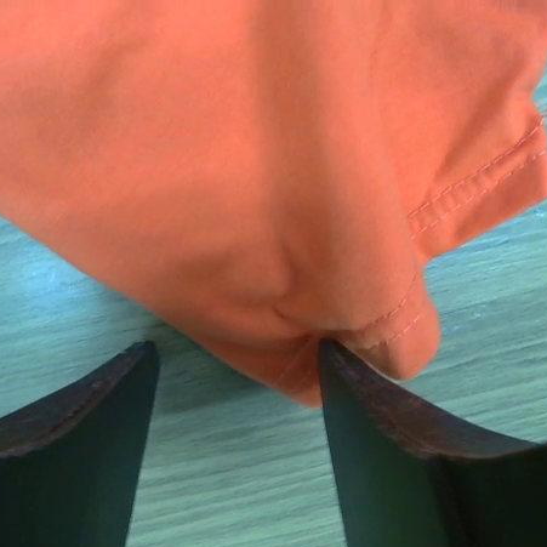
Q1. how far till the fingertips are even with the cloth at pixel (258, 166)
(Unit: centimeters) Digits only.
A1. 2.4

